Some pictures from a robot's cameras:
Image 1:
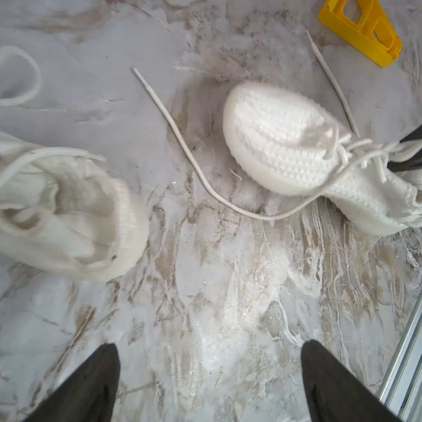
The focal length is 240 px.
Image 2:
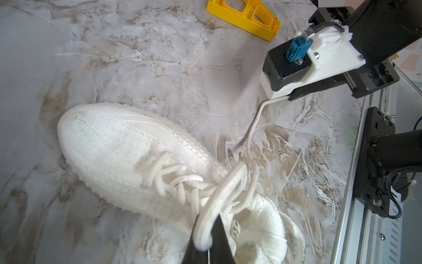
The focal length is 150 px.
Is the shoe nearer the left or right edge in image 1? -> right
